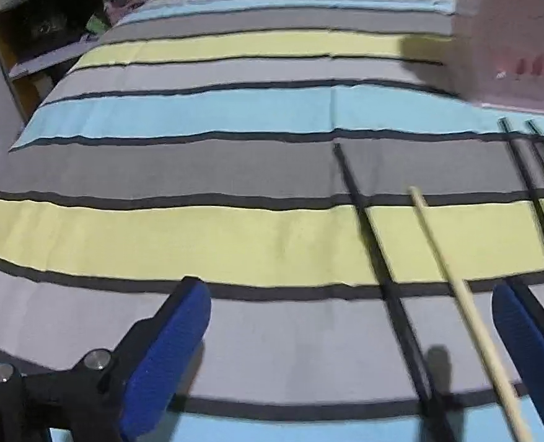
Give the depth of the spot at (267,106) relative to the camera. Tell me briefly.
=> Around 24.3 cm.
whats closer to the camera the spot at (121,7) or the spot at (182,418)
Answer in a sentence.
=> The closer one is the spot at (182,418).
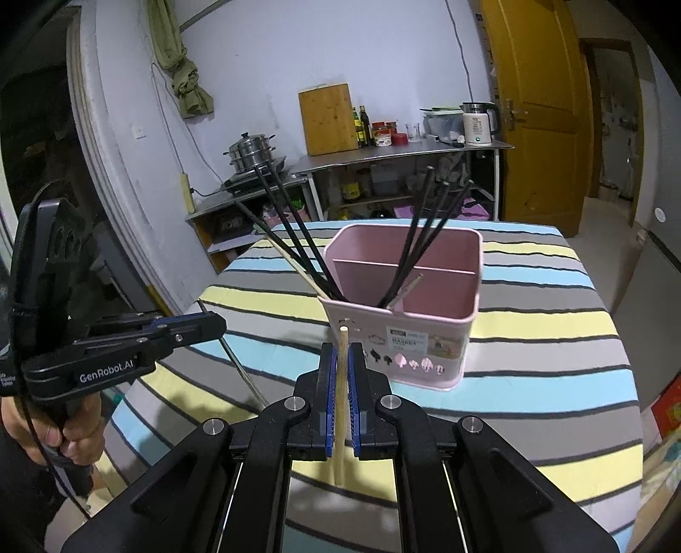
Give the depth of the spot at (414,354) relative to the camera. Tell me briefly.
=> Around 23.6 cm.
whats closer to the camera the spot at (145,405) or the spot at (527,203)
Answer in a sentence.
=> The closer one is the spot at (145,405).
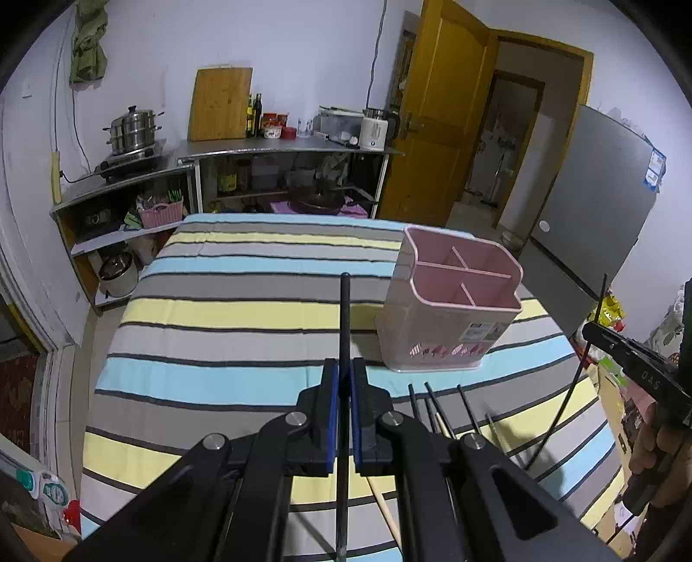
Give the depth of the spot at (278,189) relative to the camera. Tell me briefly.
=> Around 146.1 cm.
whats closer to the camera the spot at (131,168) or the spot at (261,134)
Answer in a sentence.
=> The closer one is the spot at (131,168).
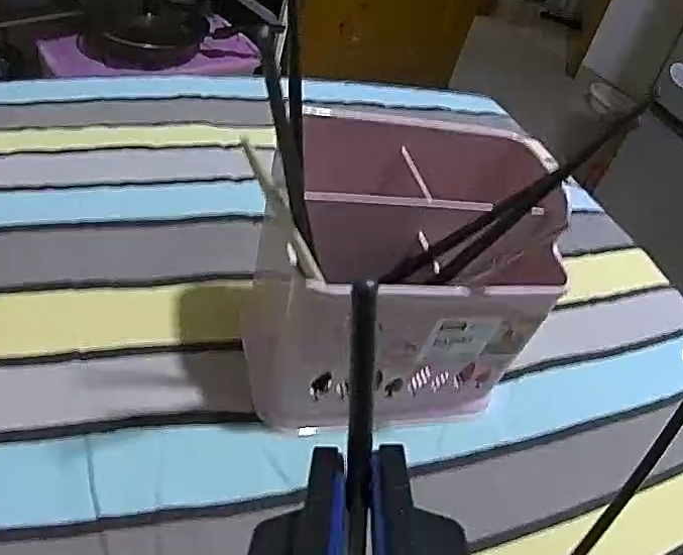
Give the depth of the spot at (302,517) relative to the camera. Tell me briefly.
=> Around 9.4 cm.
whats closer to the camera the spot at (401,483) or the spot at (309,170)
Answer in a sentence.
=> The closer one is the spot at (401,483).
